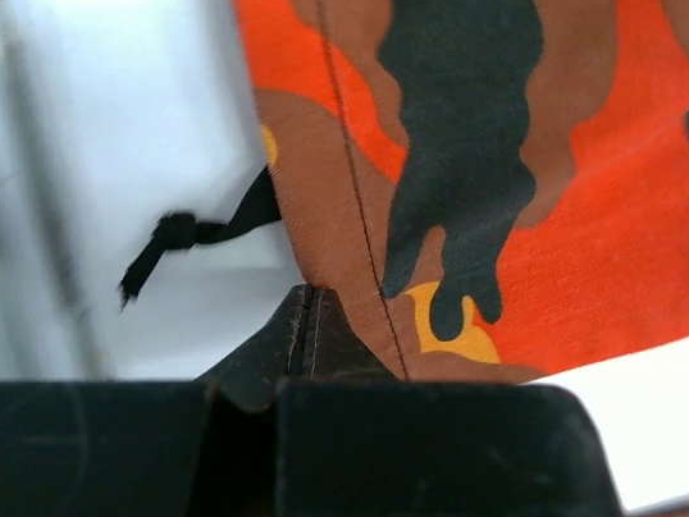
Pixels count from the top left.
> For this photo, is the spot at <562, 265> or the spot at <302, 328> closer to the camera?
spot at <302, 328>
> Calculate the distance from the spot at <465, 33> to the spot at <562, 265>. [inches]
3.3
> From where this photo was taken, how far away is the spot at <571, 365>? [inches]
7.4
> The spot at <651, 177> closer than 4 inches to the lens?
no
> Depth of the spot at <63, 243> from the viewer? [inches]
5.9
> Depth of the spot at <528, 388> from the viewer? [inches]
1.4
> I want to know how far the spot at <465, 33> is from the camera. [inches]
5.6
